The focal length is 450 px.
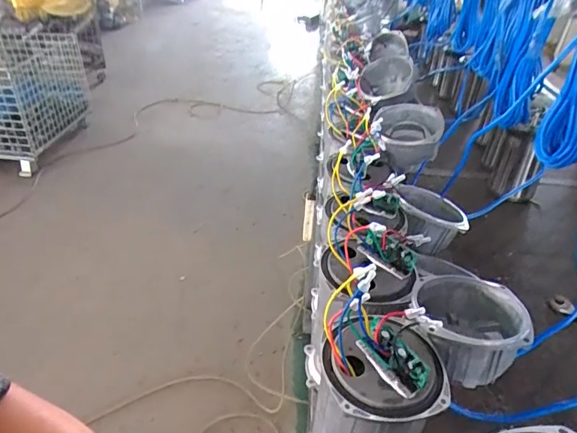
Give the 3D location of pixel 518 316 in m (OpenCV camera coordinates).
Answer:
(0.281, 0.123, 0.547)

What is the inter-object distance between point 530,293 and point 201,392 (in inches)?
46.51

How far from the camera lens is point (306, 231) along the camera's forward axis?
1565 millimetres

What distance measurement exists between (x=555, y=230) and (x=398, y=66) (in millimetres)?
562

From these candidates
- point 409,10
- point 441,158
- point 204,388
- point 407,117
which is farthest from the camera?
point 409,10

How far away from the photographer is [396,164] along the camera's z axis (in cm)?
86.6

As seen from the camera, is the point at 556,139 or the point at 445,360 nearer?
the point at 445,360

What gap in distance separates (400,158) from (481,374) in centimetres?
45.4

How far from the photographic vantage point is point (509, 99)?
1.011m

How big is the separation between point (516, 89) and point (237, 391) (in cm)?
131.3

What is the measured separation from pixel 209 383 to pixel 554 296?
121.0cm

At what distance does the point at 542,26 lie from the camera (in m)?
0.840

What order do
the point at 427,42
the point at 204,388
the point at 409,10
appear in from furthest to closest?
the point at 409,10 → the point at 427,42 → the point at 204,388

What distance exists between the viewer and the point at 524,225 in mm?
1137

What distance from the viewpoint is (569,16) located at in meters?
0.795

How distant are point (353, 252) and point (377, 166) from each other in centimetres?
26.4

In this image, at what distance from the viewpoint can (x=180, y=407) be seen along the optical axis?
1608mm

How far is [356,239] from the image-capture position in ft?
2.203

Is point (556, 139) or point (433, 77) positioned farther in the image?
point (433, 77)

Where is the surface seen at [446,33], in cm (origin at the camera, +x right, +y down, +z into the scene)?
(62.3, -72.1, 175.9)

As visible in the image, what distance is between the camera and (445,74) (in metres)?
1.816

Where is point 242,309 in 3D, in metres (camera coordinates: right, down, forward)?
(-0.218, 0.438, 2.108)
